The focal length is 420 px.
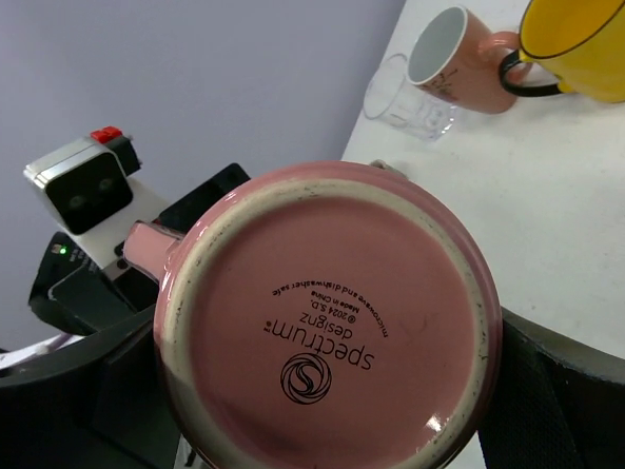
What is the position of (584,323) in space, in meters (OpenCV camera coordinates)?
(0.199, 0.065, 0.292)

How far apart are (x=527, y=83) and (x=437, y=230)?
401 mm

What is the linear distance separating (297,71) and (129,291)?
22.87 inches

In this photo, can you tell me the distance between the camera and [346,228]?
89 mm

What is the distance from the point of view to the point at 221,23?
65.3 cm

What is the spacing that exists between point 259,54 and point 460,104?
1.292ft

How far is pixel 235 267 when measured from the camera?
90mm

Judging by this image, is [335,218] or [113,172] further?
[113,172]

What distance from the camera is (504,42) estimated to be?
0.344m

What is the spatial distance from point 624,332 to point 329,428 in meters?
0.275

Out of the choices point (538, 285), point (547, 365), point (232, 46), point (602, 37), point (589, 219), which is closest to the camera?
point (547, 365)

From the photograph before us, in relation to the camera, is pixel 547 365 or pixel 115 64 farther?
pixel 115 64

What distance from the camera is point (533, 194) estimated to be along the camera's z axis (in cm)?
36.4

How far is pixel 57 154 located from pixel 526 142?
1.256ft

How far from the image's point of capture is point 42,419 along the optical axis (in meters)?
0.063

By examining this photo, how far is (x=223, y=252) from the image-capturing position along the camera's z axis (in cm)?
8.9

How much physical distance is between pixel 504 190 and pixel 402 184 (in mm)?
350

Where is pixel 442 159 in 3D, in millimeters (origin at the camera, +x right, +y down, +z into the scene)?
(156, -90, 493)

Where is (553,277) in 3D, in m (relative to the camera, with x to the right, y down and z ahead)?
(0.195, 0.035, 0.324)

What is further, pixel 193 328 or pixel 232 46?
pixel 232 46

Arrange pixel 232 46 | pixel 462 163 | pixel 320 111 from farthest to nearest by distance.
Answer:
1. pixel 320 111
2. pixel 232 46
3. pixel 462 163

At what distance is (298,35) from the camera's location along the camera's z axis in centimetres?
69.8

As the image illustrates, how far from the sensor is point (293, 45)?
69.9cm
